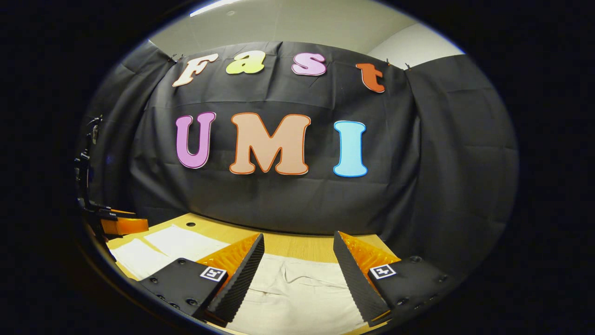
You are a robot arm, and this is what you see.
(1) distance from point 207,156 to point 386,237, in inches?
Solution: The segment joining point 207,156 and point 386,237 has a length of 38.3 inches.
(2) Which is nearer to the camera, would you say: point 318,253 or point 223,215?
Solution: Looking at point 318,253 and point 223,215, what sits nearer the lens is point 318,253.
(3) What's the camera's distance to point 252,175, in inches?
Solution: Point 252,175 sits 22.3 inches from the camera.
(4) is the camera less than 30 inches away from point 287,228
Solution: Yes
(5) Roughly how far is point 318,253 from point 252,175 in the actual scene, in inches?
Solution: Measured point to point, point 318,253 and point 252,175 are 16.9 inches apart.
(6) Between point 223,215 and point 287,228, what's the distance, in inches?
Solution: Measured point to point, point 223,215 and point 287,228 are 12.0 inches apart.
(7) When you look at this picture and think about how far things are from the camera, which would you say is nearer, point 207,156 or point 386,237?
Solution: Point 207,156 and point 386,237 differ in depth, and the closer of them is point 207,156.
